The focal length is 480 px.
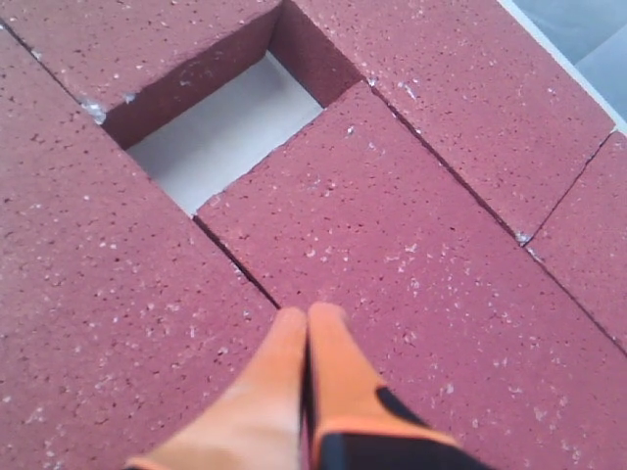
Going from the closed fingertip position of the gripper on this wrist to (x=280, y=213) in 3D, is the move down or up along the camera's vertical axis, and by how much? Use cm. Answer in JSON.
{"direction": "up", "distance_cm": 3.2}

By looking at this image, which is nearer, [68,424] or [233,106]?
[68,424]

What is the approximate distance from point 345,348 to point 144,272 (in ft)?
0.426

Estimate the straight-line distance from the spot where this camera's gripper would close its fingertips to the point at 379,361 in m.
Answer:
0.108

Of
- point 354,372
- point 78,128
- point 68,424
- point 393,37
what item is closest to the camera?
point 354,372

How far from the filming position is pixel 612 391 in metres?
0.248

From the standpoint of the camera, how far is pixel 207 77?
26.7cm

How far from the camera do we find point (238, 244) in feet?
0.707

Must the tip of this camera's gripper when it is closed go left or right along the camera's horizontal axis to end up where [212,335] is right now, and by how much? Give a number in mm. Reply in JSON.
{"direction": "left", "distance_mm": 41}

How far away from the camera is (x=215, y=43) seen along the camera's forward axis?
243mm

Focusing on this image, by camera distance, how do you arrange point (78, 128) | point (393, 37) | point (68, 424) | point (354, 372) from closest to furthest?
point (354, 372) < point (68, 424) < point (78, 128) < point (393, 37)

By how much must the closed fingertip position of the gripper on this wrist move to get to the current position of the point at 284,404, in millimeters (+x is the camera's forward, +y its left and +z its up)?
(-46, 4, 3)

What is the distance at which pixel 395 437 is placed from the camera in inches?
2.61

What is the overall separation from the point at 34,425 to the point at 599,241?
0.286 m

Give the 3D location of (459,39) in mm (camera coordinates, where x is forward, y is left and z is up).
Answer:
(291, -89, 105)

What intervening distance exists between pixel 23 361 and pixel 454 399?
0.588ft

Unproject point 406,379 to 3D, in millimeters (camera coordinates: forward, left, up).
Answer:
(219, -43, -74)

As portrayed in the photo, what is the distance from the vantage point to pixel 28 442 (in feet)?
0.567

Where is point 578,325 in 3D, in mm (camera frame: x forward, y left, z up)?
(254, -139, -58)

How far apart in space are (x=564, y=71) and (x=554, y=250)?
0.122 metres

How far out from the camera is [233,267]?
0.211 m

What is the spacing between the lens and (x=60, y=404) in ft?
0.586

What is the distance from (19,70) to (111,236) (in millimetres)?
85

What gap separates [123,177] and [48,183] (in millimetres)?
29

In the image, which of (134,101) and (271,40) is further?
(271,40)

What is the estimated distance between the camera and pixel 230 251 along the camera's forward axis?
0.214 m

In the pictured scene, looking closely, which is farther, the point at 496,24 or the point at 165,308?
the point at 496,24
